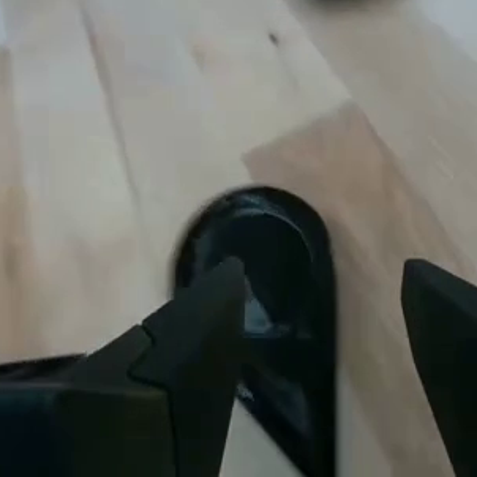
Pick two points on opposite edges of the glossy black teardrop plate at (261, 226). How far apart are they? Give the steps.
Actual size ≈ 7.3 cm
Opposite edges: (255, 187), (255, 417)
Apparent size = 417 − 187 = 230 px
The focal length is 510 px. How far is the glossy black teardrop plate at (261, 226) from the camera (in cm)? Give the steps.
Distance = focal length × actual size ÷ apparent size = 510 × 7.3 ÷ 230 = 16.2 cm
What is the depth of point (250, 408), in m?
0.14
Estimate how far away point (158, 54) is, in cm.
23.5
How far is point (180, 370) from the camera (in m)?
0.06
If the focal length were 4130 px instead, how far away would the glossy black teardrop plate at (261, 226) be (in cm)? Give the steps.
Distance = focal length × actual size ÷ apparent size = 4130 × 7.3 ÷ 230 = 131.1 cm
